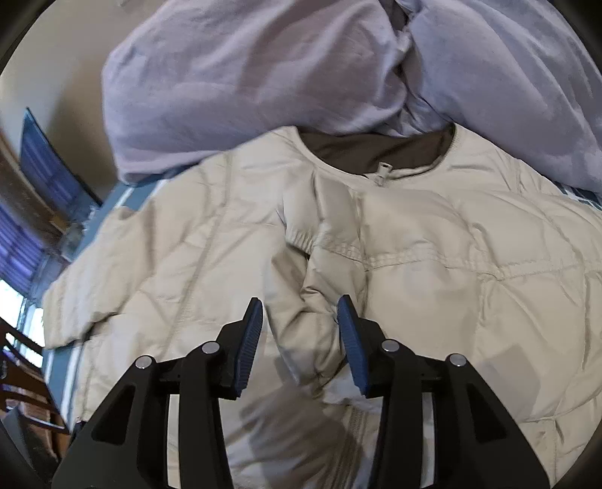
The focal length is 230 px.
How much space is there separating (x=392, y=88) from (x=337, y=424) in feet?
1.090

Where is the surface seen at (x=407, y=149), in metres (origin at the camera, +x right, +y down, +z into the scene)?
(0.115, -0.102, 0.215)

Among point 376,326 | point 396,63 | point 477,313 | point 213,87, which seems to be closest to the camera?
point 376,326

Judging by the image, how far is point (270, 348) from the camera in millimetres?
138

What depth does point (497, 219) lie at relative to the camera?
14.8 cm

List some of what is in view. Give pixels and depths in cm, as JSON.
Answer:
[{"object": "lilac duvet", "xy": [263, 75], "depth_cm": 22.1}]

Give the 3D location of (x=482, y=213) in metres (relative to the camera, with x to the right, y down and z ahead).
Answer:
(0.162, -0.027, 0.158)

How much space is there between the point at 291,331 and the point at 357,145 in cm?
20.8

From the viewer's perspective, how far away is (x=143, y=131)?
0.992 feet

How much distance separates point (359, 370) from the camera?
0.235 feet

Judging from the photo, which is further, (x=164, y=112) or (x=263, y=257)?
(x=164, y=112)

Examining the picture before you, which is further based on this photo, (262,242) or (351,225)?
(262,242)

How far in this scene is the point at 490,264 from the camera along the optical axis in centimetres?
13.3

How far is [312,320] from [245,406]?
67mm

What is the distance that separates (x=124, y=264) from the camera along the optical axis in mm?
204

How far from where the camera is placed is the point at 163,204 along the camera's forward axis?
256 mm

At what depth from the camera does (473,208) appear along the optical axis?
0.164 m

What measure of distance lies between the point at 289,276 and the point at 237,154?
210 mm
